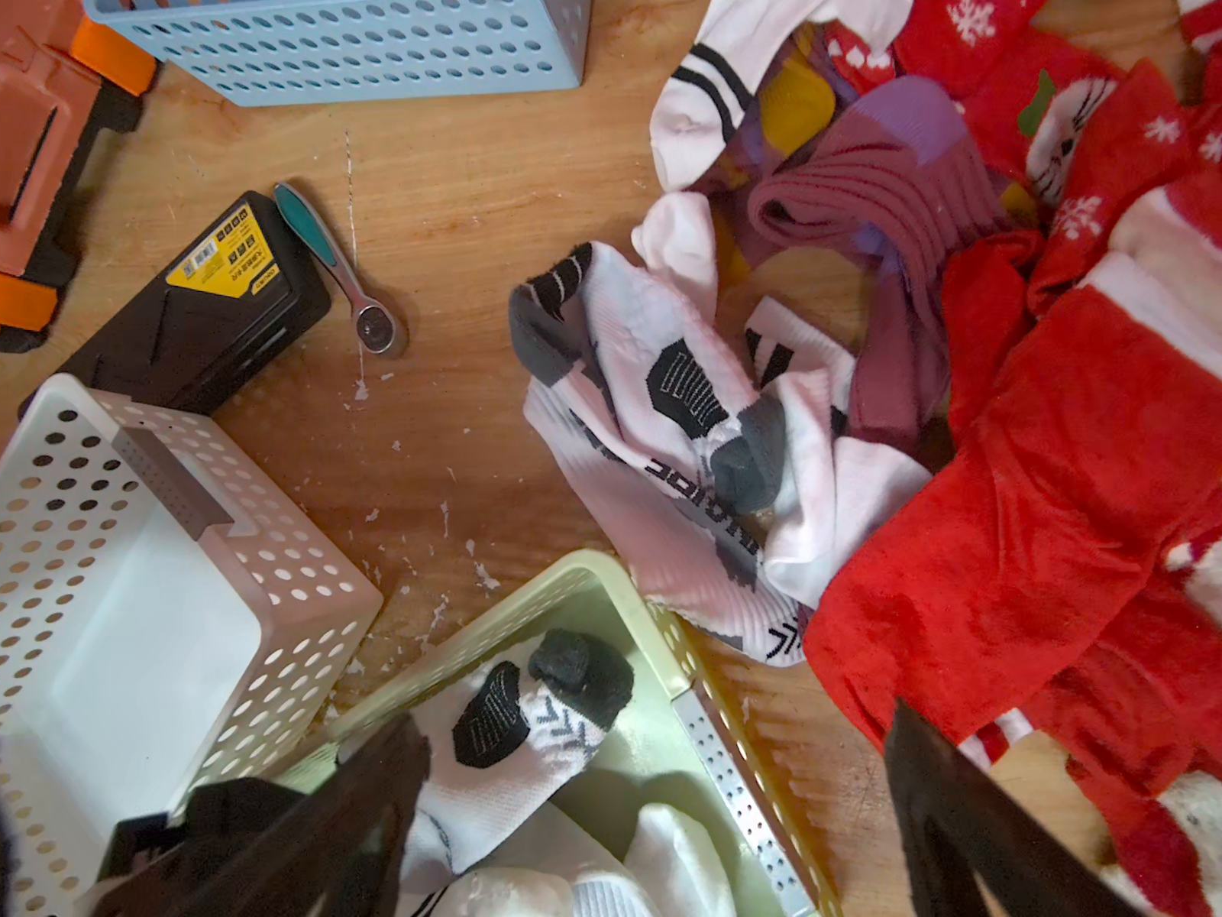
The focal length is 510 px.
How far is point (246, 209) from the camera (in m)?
0.340
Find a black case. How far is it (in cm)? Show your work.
Pixel: (181, 345)
Edge pixels: (155, 275), (246, 381)
Apparent span = √((246 − 155)² + (381 − 275)²) = 140 px
Physical span ≈ 9.5 cm
Distance from the camera = focal length × physical span ÷ apparent span = 510 × 9.5 ÷ 140 = 34.6 cm
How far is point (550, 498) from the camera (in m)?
0.304
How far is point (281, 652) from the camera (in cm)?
25.3
